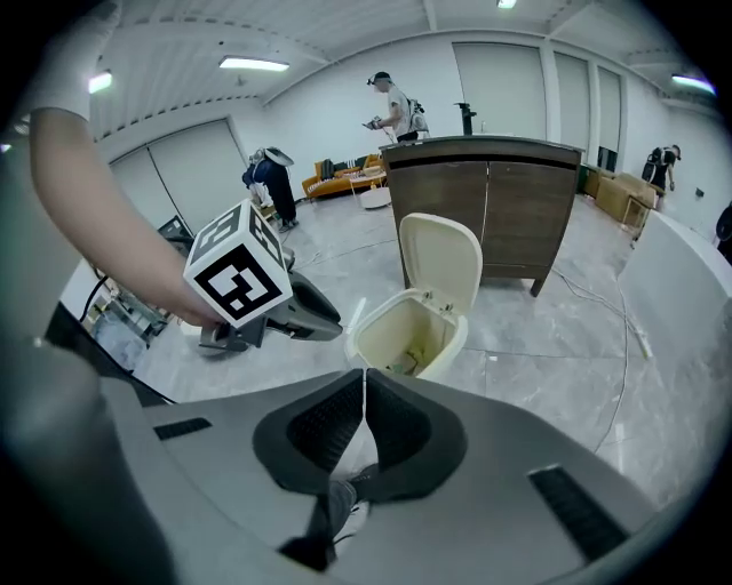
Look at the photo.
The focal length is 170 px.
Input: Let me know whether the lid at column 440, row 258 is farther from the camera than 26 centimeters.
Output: Yes.
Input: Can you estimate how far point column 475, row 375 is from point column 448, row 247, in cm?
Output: 59.0 centimeters.
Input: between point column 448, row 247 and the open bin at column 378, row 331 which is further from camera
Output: The open bin at column 378, row 331.
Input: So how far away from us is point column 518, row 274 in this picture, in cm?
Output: 69.9 centimeters.
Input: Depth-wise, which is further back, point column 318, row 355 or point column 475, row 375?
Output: Point column 318, row 355.
